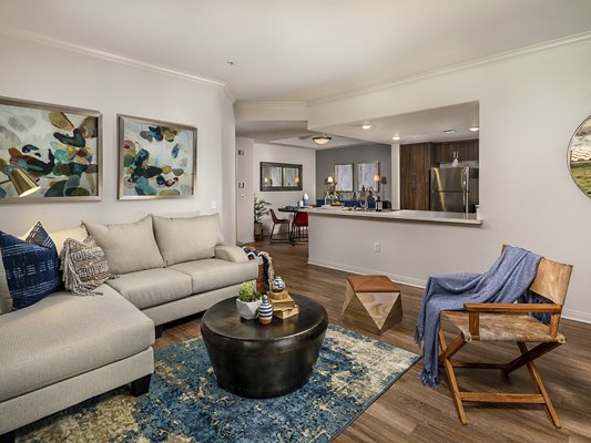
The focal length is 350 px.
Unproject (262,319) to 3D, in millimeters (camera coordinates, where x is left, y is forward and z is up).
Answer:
(202, 2163, -600)

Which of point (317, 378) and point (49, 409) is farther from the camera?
point (317, 378)

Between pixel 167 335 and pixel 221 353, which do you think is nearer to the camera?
pixel 221 353

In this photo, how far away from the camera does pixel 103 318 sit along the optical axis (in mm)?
2177

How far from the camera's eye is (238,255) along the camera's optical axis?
150 inches

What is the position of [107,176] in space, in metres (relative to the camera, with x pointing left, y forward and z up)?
(1.95, 3.71, 0.47)

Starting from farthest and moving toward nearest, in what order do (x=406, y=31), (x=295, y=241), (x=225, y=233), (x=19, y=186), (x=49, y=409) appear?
(x=295, y=241) > (x=225, y=233) > (x=406, y=31) > (x=19, y=186) > (x=49, y=409)

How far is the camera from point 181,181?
4.28 meters

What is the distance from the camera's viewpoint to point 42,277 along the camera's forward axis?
8.06ft

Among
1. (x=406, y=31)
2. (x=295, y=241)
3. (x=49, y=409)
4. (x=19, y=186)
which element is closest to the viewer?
(x=49, y=409)

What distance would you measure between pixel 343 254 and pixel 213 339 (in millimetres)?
3593

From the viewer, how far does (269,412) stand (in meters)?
1.96

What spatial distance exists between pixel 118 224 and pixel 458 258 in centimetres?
370

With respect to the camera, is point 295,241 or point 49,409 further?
point 295,241

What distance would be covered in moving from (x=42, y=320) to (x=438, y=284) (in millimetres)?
2572

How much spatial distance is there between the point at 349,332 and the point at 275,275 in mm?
2181

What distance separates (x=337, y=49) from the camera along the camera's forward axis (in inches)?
136

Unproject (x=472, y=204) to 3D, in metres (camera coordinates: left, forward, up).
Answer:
(-3.34, 6.55, 0.32)

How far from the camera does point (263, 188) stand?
908cm

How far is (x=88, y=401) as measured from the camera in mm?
2112

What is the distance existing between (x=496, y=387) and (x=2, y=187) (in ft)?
13.4

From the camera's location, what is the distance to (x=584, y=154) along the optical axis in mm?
3081

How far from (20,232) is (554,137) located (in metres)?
4.95
